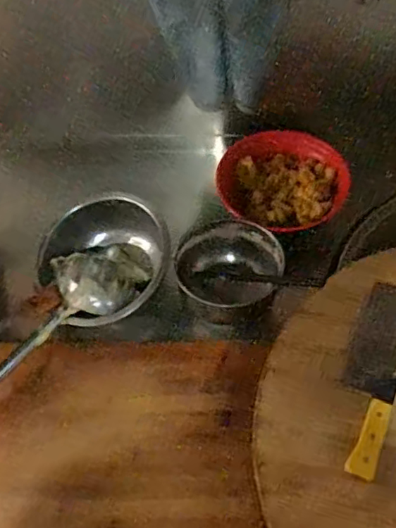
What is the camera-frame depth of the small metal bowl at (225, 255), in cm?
81.9
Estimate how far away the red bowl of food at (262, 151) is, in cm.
87.6
